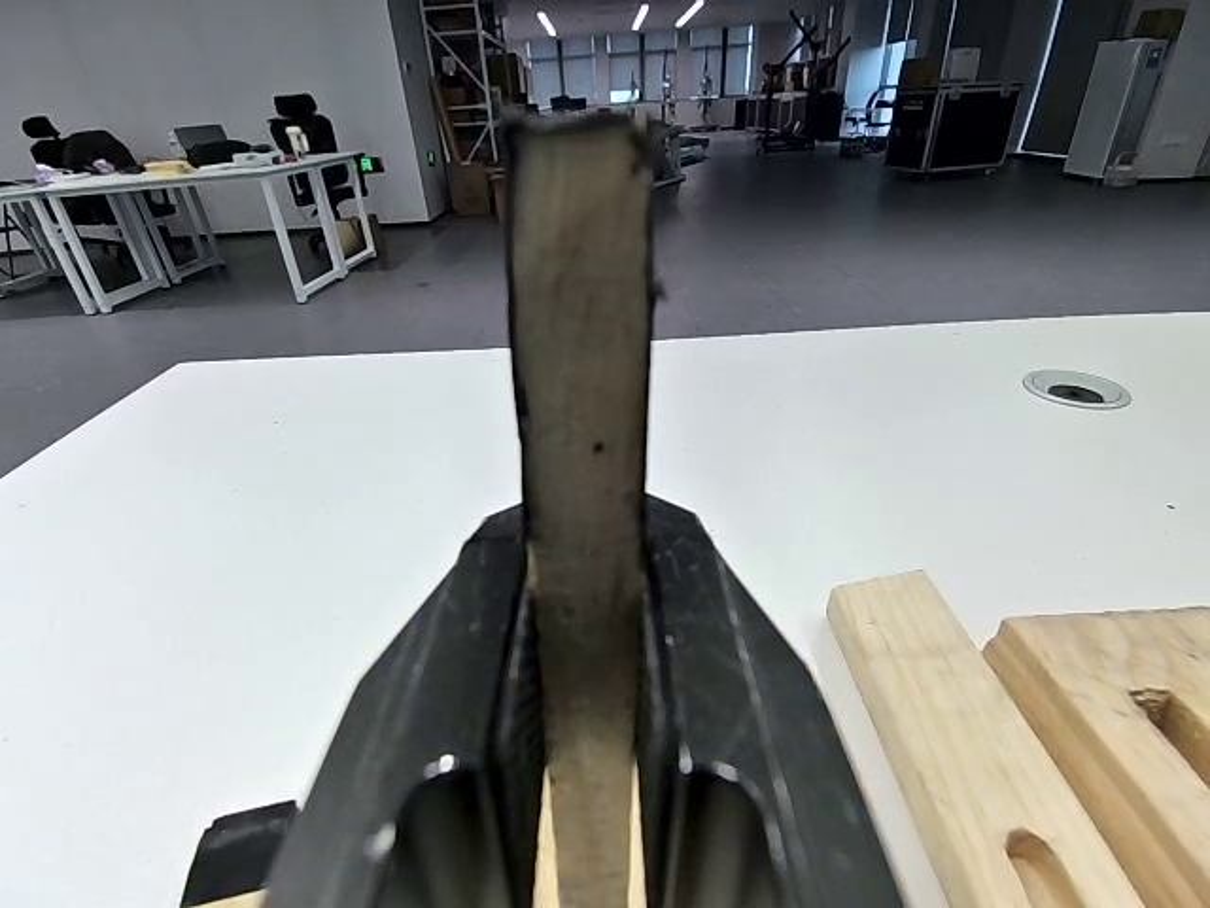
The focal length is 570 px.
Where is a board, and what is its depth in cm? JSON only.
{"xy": [1010, 837], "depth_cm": 15.3}
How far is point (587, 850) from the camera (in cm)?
7.9
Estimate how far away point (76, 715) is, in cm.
22.6
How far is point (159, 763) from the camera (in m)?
0.208
